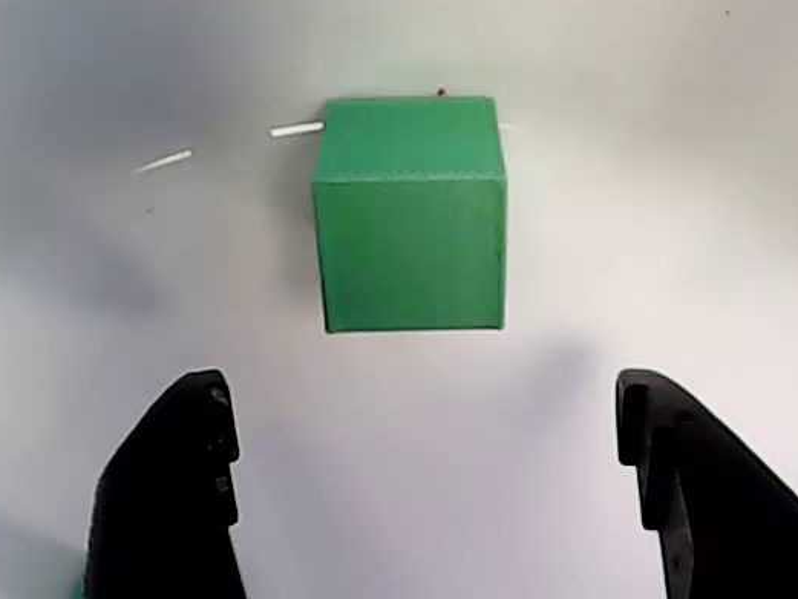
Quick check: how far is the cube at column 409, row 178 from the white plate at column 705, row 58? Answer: ~38mm
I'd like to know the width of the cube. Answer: ~20mm
